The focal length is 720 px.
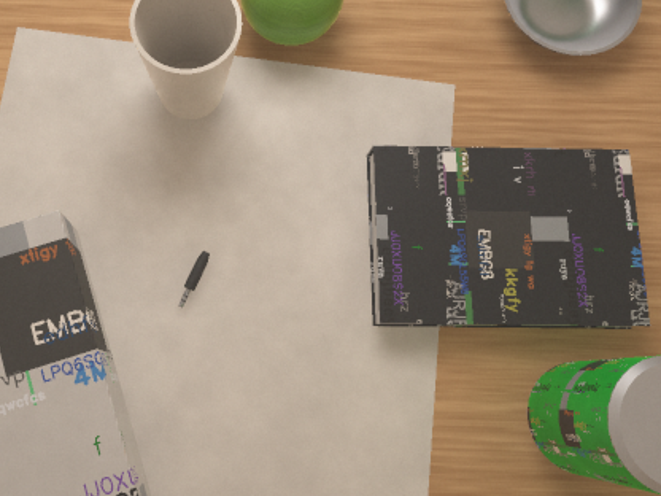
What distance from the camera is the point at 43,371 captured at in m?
0.406

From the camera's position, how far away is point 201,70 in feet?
1.370

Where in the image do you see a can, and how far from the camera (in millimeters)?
(639,423), 410 millimeters

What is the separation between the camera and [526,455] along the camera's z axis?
510mm

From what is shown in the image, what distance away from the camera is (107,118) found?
1.659 ft

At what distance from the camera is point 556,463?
1.638ft

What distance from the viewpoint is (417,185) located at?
1.670 feet

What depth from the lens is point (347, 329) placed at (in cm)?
50.5

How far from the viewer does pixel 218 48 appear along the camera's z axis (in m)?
0.488

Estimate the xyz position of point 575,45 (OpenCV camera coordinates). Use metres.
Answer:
(0.181, -0.153, 0.565)
